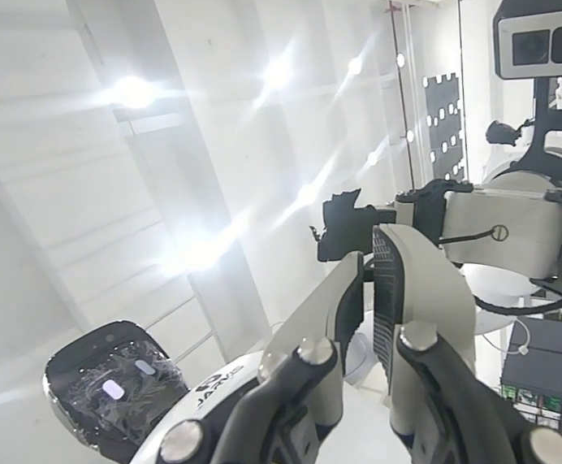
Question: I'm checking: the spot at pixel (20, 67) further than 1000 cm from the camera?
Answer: No.

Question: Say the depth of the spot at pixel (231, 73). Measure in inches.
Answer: Around 218.2 in.

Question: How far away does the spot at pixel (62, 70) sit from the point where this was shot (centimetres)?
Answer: Around 453.4 cm.

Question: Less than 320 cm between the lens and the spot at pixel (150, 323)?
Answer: No.

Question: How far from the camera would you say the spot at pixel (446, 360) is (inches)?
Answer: Around 2.9 in.

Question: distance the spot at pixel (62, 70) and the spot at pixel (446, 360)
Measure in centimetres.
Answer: Around 525.2 cm.

